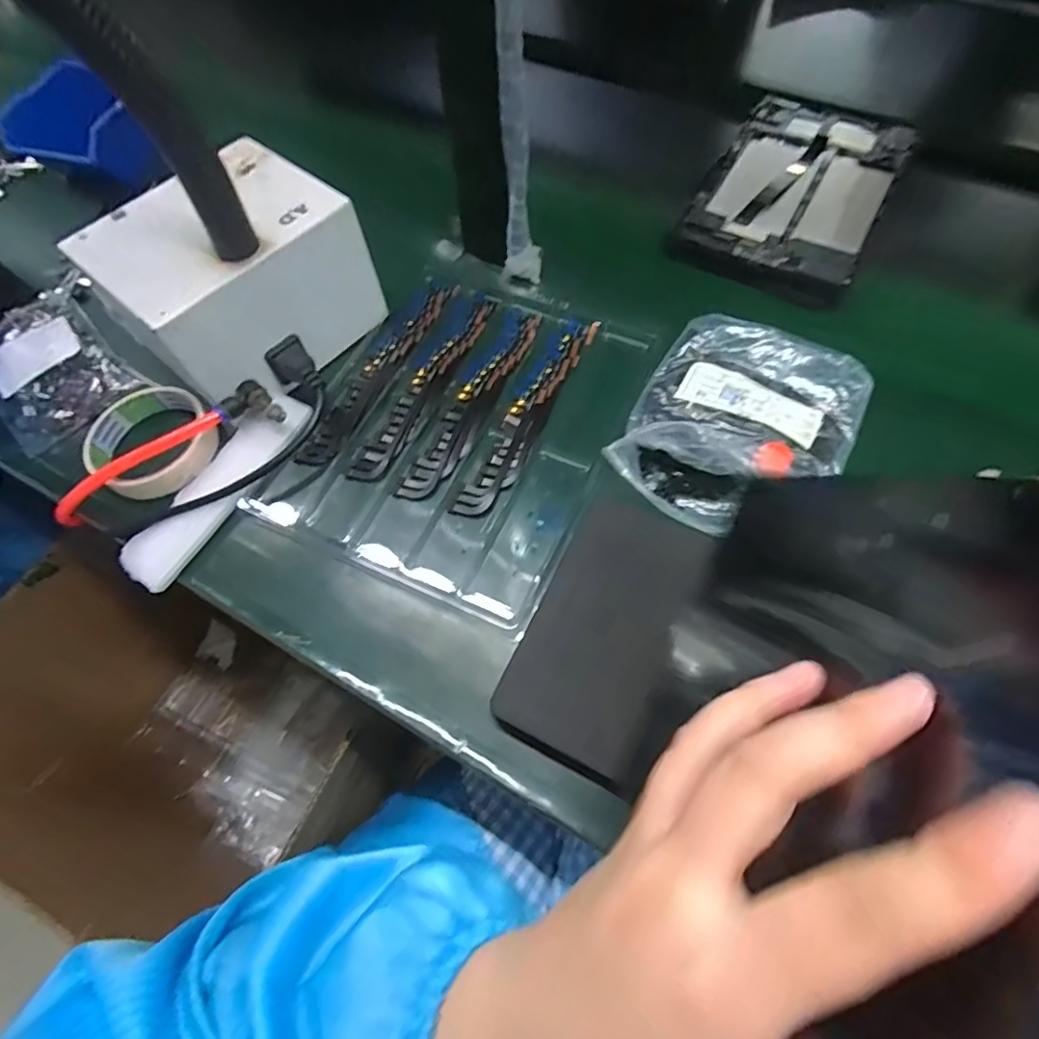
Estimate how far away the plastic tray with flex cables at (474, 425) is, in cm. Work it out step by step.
Endpoints: (519, 290), (379, 578)
Real size ≈ 23.9 cm
Size in pixels = sqrt((519 - 379)^2 + (578 - 290)^2) = 320 px
Focal length ≈ 550 px
Depth = focal length * real size / size in pixels = 550 * 23.9 / 320 = 41.1 cm
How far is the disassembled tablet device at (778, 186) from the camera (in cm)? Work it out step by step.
Endpoints: (831, 111), (749, 282)
Real size ≈ 17.0 cm
Size in pixels = sqrt((831 - 749)^2 + (282 - 111)^2) = 190 px
Depth = focal length * real size / size in pixels = 550 * 17.0 / 190 = 49.2 cm
